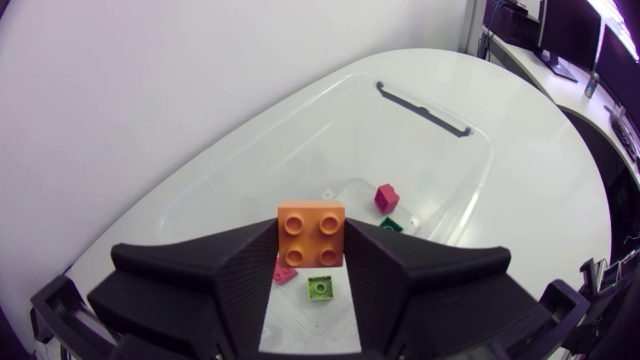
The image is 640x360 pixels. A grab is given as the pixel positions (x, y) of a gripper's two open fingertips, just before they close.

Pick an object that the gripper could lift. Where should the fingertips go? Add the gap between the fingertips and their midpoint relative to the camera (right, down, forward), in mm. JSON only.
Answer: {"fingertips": [[301, 291], [342, 287]], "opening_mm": 53, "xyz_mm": [15, 166, 265]}

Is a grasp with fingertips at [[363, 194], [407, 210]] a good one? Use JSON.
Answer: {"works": true}

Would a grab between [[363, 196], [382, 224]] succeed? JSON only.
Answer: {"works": false, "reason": "slips"}

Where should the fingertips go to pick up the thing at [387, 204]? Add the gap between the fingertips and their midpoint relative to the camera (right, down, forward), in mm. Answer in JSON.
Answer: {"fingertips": [[382, 227], [387, 180]], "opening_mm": 81, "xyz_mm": [114, 60, 328]}

